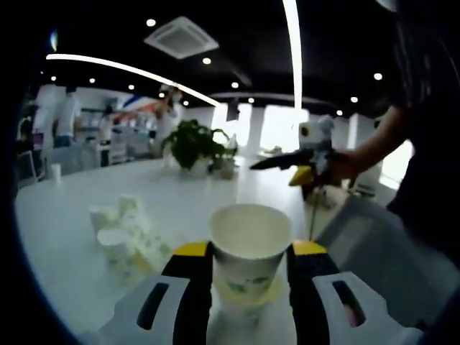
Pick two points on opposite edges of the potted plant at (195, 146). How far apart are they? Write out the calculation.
True span ≈ 25.4 cm
Edges: (177, 163), (213, 130)
Span in pixels = √((213 - 177)² + (163 - 130)²) = 49 px
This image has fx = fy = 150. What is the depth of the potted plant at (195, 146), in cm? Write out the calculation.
Distance from the camera = focal length · true span / span in pixels = 150 · 25.4 / 49 = 77.8 cm
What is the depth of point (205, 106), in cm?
552.2
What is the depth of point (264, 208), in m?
0.140
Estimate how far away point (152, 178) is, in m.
0.652
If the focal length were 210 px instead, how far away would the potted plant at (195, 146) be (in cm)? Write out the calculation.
Distance from the camera = focal length · true span / span in pixels = 210 · 25.4 / 49 = 108.9 cm
